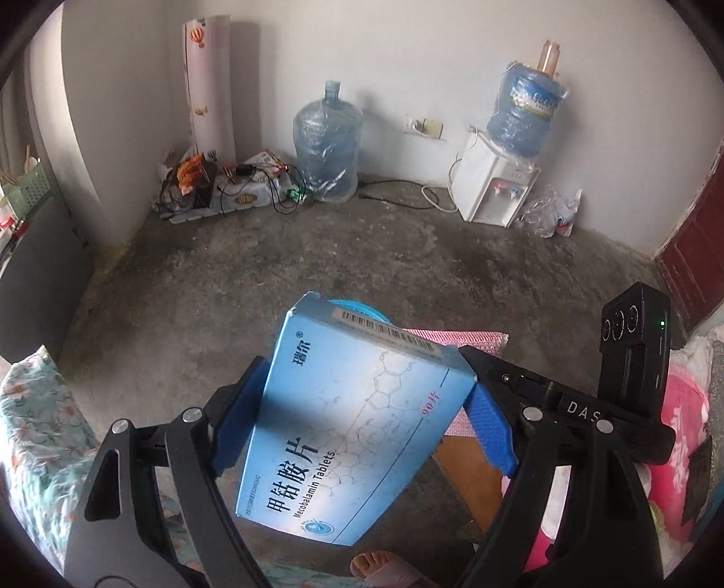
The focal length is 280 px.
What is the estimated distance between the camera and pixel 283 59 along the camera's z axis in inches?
31.59

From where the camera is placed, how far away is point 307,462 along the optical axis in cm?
9.6

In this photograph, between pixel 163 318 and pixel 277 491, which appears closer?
pixel 277 491

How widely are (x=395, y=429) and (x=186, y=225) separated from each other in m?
1.15

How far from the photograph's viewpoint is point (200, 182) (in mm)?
826

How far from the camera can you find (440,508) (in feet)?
1.71

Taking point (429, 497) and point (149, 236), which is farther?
point (149, 236)

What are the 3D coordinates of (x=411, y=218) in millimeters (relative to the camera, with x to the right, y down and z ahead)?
(197, -292, 1126)

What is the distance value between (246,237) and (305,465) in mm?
969

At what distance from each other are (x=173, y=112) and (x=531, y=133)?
1566 millimetres

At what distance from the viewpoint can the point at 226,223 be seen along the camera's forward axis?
0.97m

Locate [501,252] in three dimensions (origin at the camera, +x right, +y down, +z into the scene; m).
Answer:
(0.596, -0.155, 1.099)

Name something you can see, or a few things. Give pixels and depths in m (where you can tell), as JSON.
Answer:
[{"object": "flowered bedding", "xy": [32, 430]}, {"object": "pink strip", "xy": [457, 337]}, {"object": "medicine box", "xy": [358, 421], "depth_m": 0.095}]

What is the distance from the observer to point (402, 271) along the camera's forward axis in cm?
94.6

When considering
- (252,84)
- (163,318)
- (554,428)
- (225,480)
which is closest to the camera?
(554,428)

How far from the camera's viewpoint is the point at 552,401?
0.11 meters

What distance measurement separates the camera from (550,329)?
2.933 ft

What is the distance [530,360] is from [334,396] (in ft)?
3.08
